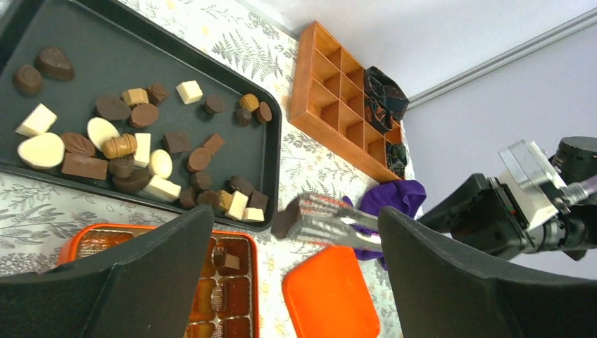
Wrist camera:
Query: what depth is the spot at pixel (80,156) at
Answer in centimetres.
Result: 29.2 cm
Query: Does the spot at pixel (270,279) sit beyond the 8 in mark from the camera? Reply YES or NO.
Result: YES
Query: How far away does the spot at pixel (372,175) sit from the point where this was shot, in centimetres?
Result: 70.6 cm
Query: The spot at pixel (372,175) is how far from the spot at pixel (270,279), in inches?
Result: 14.8 in
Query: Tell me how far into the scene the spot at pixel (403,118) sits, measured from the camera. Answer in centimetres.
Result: 103.6 cm
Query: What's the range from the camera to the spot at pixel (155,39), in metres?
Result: 0.405 m
